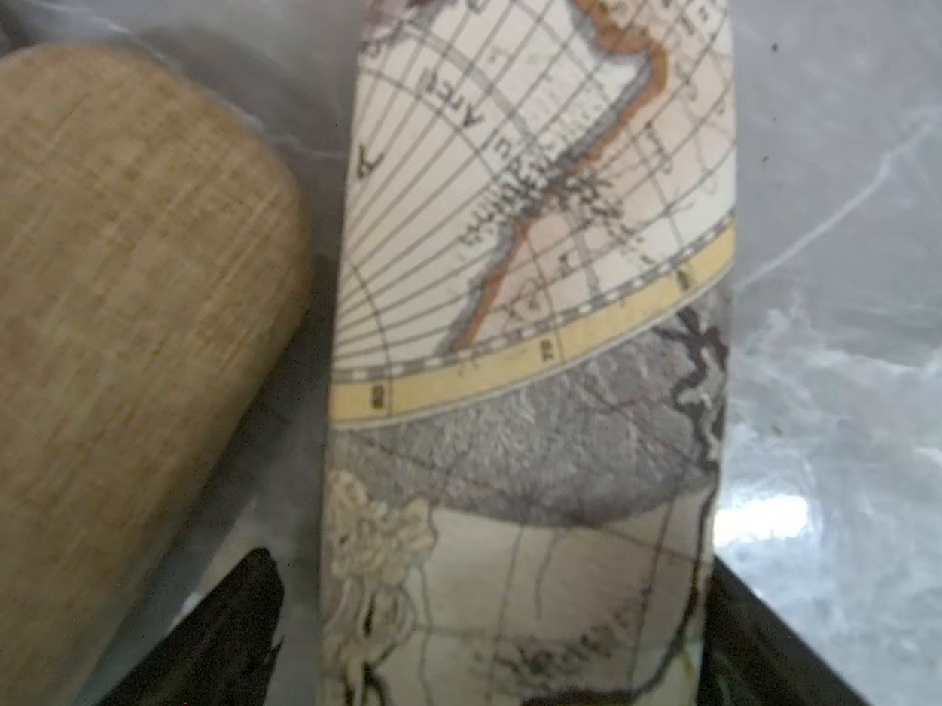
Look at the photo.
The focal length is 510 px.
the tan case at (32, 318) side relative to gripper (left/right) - left
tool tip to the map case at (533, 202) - 7 cm
